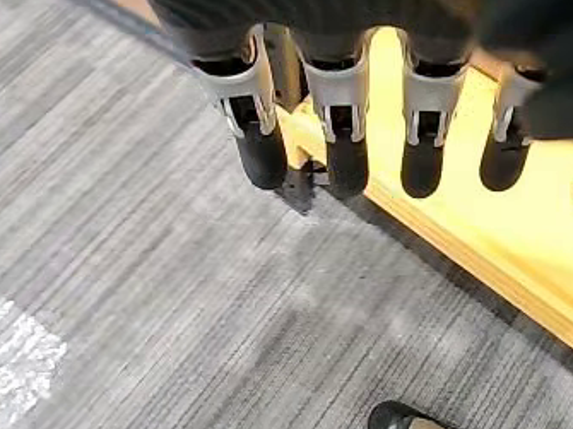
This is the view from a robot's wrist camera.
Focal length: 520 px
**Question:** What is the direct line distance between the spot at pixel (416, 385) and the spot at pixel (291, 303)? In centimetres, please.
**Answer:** Best guess: 19.0 cm.

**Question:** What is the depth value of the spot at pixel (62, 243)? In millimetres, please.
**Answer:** It's about 749 mm away.

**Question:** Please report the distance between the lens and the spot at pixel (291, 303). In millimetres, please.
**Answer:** 664 mm, roughly.

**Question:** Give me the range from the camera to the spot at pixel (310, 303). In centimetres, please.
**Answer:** Approximately 66.1 cm.

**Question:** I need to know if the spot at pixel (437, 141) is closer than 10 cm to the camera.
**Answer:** No.

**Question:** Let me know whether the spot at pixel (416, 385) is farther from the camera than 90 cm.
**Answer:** No.

